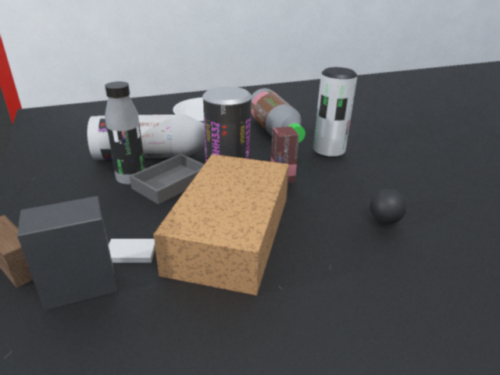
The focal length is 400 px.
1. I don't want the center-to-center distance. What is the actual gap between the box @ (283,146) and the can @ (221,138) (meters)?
0.030 m
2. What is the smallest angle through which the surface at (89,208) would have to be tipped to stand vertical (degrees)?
90°
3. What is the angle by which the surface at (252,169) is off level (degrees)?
0°
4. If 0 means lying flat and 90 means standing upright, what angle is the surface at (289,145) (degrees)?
90°
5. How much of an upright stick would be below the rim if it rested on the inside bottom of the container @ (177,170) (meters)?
0.017 m
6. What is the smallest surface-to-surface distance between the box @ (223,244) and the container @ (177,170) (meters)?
0.028 m
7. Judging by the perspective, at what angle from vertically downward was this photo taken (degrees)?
59°
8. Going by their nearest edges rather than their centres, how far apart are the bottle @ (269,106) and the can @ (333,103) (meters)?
0.016 m
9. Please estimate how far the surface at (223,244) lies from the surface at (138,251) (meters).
0.115 m
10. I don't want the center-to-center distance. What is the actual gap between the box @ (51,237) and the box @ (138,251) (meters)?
0.005 m
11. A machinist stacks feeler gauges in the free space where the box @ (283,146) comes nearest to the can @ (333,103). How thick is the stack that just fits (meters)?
0.079 m
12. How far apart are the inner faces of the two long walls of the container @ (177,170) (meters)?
0.053 m
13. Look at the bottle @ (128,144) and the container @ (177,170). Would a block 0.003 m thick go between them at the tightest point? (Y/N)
Y
